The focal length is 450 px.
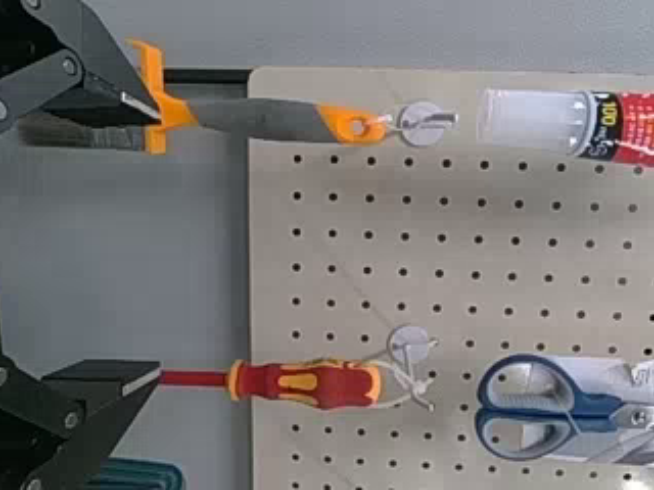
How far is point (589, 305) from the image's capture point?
337 mm

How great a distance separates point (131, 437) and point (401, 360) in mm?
282

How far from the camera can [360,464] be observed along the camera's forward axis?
38.7 cm

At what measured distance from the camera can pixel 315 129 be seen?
0.844 ft

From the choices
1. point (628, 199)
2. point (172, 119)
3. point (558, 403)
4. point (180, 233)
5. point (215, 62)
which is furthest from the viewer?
point (180, 233)

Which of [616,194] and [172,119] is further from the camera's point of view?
[616,194]

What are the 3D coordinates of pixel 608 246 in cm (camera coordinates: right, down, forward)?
(21.7, 0.1, 32.8)

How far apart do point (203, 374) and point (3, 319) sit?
264mm

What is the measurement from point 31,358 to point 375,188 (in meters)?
0.368

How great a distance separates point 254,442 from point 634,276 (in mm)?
346

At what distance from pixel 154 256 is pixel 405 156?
23.8 cm

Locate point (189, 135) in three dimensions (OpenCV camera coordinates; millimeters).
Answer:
(-116, -93, 383)

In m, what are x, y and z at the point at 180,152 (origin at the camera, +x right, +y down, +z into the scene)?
(-0.123, -0.079, 0.386)

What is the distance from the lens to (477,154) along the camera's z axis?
330 mm

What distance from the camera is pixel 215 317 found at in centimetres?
41.0

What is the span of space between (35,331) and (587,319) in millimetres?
493

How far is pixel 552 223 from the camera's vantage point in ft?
1.085

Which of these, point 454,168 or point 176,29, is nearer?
point 454,168

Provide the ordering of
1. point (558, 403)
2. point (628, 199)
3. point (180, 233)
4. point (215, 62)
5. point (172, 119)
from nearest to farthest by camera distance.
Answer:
point (172, 119) < point (558, 403) < point (628, 199) < point (215, 62) < point (180, 233)

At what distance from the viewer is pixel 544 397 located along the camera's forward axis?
0.276 meters

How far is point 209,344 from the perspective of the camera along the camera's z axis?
0.415 m

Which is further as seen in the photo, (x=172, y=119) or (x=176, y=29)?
(x=176, y=29)

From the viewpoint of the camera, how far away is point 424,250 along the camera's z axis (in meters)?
0.347
